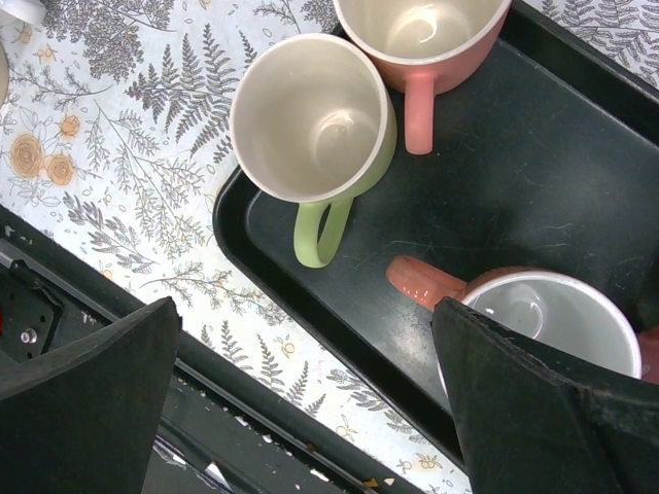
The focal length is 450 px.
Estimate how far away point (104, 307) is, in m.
0.397
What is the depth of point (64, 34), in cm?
37.9
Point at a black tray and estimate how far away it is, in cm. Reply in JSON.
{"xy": [570, 182], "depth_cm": 27.6}
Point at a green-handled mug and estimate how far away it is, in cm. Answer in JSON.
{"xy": [313, 120], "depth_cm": 30.6}
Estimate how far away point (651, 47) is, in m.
0.259
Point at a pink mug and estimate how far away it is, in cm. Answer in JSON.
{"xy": [425, 38], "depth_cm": 28.9}
